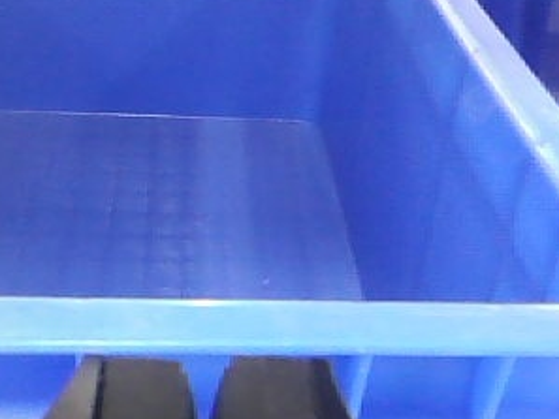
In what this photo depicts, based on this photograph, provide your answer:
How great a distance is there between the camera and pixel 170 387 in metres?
0.106

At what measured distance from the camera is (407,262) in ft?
1.196

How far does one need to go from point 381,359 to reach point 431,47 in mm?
184

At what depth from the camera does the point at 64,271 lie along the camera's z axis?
442 mm

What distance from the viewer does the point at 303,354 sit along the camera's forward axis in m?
0.171

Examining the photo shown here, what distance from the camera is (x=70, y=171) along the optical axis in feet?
1.713

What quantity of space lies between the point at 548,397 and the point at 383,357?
39 millimetres

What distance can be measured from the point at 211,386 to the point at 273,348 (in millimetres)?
21

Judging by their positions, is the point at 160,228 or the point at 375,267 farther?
the point at 160,228

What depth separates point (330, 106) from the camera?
0.547 metres

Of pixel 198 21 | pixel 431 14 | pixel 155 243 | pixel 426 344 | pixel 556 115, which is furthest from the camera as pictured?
pixel 198 21

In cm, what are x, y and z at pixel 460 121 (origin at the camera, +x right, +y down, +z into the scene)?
(5.7, -2.8, 30.4)

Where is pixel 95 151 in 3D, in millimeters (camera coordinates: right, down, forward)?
(-109, -35, 543)

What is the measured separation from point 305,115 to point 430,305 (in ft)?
1.358

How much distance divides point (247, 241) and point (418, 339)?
30.9 cm

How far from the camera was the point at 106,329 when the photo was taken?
0.166 m

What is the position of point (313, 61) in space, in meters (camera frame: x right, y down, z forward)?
(0.020, -0.090, 0.568)

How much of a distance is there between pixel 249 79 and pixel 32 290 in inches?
8.42

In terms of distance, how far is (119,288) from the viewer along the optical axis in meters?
0.434

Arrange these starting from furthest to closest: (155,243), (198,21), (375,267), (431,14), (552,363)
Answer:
(198,21)
(155,243)
(375,267)
(431,14)
(552,363)

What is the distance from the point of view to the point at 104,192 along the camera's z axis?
50.6 cm

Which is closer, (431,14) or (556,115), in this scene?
(556,115)

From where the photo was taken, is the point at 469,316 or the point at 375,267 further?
the point at 375,267
